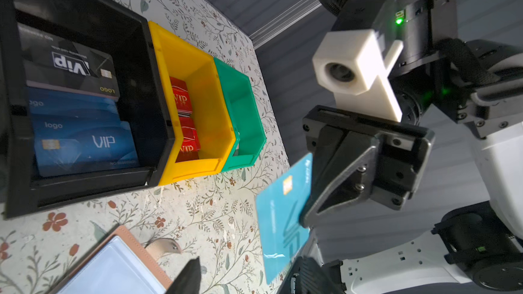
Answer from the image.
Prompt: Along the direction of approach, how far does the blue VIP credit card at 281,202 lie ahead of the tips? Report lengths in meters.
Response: 0.039 meters

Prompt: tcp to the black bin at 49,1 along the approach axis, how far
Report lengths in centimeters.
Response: 15.8 centimeters

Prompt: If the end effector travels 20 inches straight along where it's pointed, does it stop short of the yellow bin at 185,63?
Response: no

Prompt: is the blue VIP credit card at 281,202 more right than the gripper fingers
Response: yes

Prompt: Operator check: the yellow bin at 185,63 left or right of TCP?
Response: left

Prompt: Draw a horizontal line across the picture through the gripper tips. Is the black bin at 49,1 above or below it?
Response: above

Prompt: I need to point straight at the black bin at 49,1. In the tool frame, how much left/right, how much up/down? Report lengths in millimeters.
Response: 176 millimeters to the left / 120 millimeters up

